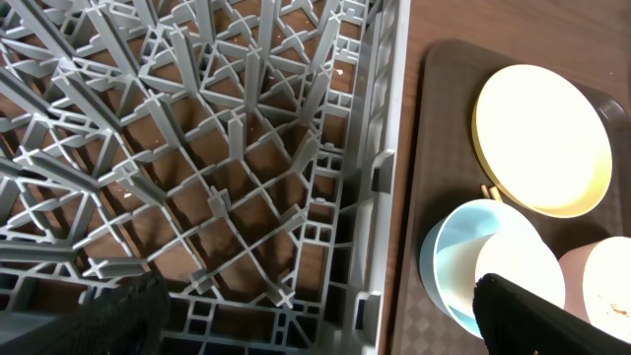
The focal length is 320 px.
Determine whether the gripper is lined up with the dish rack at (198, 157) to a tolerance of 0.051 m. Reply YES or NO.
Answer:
NO
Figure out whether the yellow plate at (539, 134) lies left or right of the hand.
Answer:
right
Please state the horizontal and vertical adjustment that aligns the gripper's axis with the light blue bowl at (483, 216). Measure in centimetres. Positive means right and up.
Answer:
[+15.8, -9.5]
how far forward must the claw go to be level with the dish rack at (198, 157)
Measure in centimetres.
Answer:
19.6
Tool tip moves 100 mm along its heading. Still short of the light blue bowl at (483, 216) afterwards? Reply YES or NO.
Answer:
YES
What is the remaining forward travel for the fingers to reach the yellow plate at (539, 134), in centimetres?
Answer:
29.7
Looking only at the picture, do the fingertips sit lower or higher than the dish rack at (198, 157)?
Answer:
lower
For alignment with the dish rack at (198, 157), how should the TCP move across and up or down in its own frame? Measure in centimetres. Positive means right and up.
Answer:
[-10.7, -3.8]
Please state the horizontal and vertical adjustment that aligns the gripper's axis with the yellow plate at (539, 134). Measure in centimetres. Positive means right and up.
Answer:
[+26.8, -5.0]
